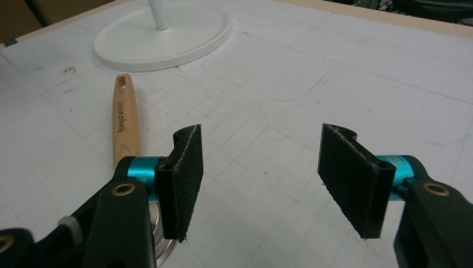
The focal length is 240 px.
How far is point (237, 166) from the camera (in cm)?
19.7
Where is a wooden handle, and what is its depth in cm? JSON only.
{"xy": [124, 120], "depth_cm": 22.0}
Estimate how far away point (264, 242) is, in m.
0.154
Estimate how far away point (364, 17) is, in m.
0.355
